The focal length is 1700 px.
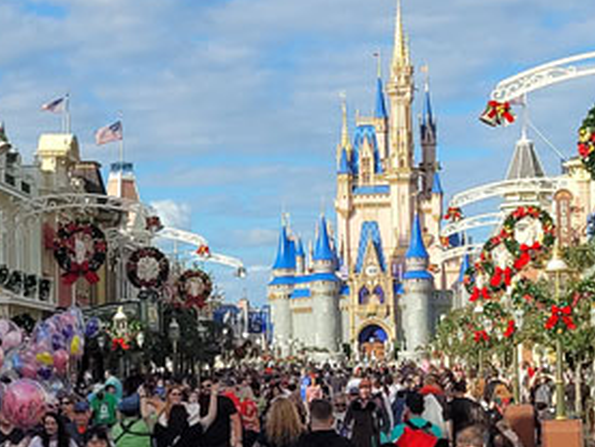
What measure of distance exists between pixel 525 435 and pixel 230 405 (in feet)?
35.9

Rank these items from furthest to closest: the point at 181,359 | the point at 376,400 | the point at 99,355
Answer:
the point at 181,359 > the point at 99,355 > the point at 376,400

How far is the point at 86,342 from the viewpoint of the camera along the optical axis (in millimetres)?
48968

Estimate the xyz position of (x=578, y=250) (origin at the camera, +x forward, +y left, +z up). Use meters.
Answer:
(37.20, -6.20, -0.59)

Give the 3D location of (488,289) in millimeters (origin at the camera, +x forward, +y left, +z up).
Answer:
(45082, -5097, -1746)

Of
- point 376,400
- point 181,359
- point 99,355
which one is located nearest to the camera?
point 376,400

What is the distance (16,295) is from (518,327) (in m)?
16.7

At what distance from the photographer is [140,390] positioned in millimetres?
26291

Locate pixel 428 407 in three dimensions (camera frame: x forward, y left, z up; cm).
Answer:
(2141, -166, -233)

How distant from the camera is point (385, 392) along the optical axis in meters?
30.1

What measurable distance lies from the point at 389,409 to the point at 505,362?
106ft

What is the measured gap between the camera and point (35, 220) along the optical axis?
65.2 m

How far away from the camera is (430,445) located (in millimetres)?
7908

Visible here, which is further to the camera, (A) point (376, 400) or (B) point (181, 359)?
(B) point (181, 359)

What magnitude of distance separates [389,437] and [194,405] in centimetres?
525

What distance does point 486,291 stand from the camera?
4735cm

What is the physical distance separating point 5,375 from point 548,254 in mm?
13071

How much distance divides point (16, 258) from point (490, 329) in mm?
18232

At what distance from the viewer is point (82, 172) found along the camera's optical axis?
79.7m

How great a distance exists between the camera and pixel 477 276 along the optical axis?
54.0m

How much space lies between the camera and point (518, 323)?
47498mm
